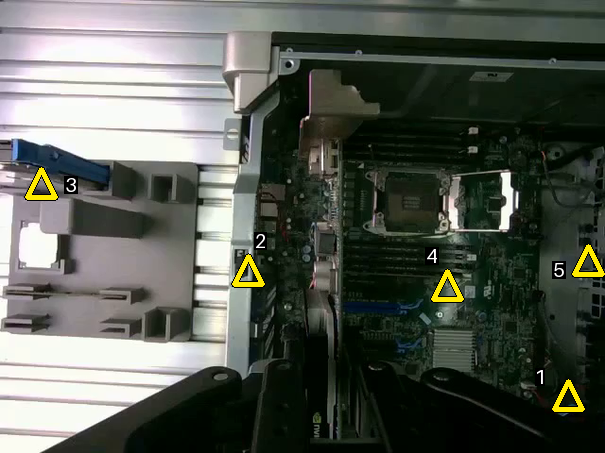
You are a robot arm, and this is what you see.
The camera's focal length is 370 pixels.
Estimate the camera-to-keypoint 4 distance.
40.3 cm
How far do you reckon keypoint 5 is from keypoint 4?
16.3 cm
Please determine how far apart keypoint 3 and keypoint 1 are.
59.0 cm
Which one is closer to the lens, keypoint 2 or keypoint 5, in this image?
Keypoint 2
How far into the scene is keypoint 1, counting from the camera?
39.4 cm
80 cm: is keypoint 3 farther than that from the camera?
No
